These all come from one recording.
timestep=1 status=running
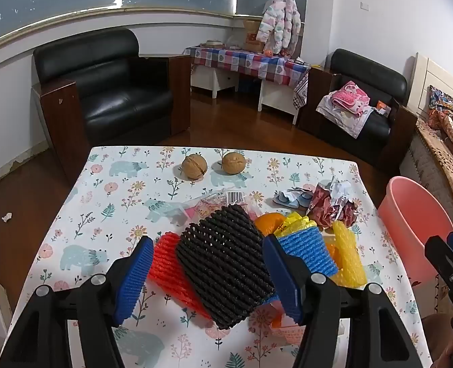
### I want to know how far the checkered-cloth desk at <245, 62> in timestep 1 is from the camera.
approximately 1595 millimeters

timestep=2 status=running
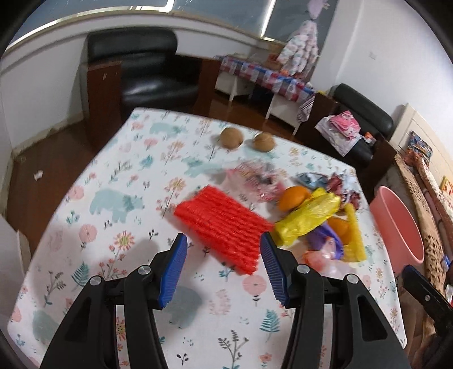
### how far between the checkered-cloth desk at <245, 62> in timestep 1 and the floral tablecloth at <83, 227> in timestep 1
approximately 1810 millimeters

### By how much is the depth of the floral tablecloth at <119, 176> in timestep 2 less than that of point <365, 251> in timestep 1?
42 millimeters

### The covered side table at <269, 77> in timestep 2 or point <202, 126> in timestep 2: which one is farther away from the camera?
the covered side table at <269, 77> in timestep 2

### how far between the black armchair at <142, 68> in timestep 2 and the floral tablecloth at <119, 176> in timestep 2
approximately 1293 millimeters

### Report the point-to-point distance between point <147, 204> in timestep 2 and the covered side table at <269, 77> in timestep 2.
approximately 1794 millimeters

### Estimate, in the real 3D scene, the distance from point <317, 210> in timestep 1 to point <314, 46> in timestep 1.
approximately 2135 millimeters

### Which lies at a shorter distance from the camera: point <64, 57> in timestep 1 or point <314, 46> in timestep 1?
point <64, 57> in timestep 1

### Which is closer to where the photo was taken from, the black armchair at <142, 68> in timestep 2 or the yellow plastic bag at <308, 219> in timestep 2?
the yellow plastic bag

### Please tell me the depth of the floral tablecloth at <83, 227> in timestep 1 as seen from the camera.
approximately 218 millimeters

